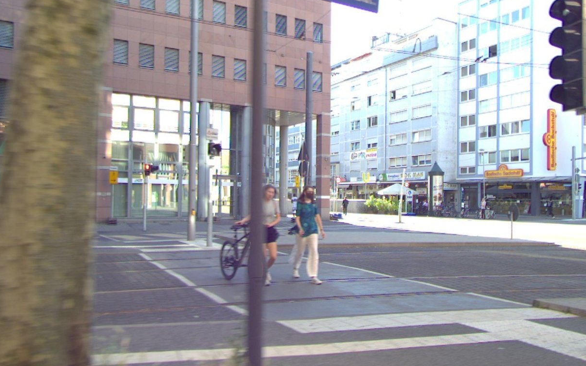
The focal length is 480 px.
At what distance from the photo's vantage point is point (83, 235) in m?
2.83

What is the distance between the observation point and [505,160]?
166 feet

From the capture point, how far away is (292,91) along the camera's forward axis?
30909 mm

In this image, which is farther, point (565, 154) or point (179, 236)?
point (565, 154)

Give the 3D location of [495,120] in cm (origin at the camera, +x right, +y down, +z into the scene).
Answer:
(2187, -648, 5162)

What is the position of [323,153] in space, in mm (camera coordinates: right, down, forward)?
(2017, -1898, 31991)

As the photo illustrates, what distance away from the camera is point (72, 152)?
270cm

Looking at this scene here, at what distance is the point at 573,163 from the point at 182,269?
43465mm

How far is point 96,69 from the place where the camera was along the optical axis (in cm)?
289

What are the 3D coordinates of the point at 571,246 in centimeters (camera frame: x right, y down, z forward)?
(838, 185, 1441)

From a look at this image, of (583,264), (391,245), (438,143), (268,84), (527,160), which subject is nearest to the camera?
(583,264)

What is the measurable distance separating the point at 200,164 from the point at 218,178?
220 cm

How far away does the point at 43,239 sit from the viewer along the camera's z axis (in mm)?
2577

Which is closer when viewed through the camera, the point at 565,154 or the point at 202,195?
the point at 202,195

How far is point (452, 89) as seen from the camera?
186 ft

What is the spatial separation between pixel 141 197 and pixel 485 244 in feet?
51.2

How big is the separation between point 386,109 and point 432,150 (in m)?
9.88

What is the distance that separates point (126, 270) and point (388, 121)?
56.1 metres

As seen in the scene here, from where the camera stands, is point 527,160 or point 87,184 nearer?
point 87,184

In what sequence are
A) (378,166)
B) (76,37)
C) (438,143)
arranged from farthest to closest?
(378,166) > (438,143) > (76,37)

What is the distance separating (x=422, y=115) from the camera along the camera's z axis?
56.9 metres

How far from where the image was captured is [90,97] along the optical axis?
2.77 m

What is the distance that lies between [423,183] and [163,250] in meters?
48.1
